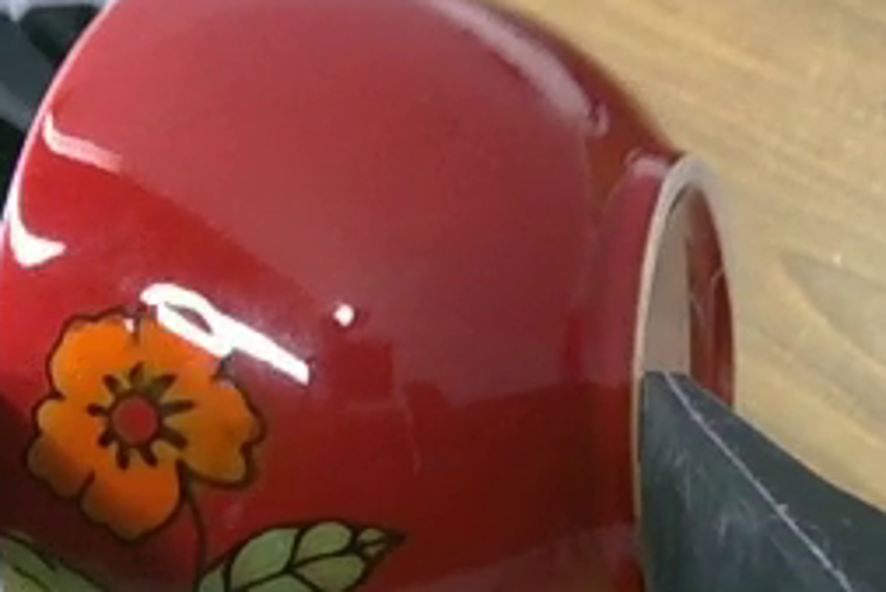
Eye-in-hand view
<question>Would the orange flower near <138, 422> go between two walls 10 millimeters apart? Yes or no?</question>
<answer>no</answer>
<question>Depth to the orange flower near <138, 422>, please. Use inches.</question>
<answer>It's 5.2 inches away.</answer>
